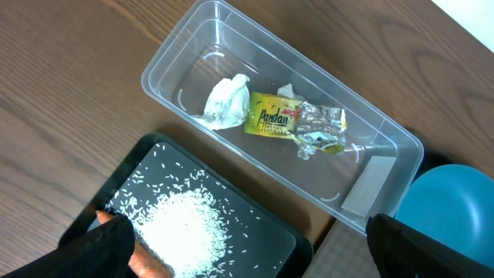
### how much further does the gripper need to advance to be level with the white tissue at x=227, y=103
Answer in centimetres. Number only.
24.2

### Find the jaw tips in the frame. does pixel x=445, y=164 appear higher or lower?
higher

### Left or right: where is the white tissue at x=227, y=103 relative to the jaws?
left

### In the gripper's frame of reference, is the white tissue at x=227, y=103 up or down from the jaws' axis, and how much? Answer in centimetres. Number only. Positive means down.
3.0

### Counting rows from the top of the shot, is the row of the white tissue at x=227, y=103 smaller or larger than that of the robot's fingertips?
smaller

